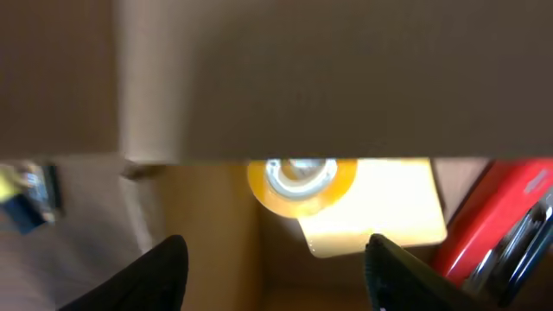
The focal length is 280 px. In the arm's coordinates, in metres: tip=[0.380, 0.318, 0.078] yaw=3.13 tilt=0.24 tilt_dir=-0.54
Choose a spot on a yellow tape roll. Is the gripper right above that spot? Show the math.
Yellow tape roll: at (290, 207)
Spot straight below the gripper: (298, 186)
Error right in the image: about -0.004 m
Error up in the image: about -0.012 m
Image right, in the arm's axes = (cos(yaw), sin(yaw)) = (cos(3.13), sin(3.13)) = (-1.000, 0.012)
Image up, in the arm's axes = (-sin(yaw), cos(yaw)) = (-0.012, -1.000)
Move = error right * image right + error up * image up = -0.004 * (-1.000, 0.012) + (-0.012) * (-0.012, -1.000) = (0.004, 0.012) m
New position = tip + move = (0.380, 0.318) + (0.004, 0.012) = (0.384, 0.330) m
Distance to move = sqrt(0.004^2 + 0.012^2) = 0.013 m
Lined up (within 0.02 m)? 0.013 < 0.02, so yes
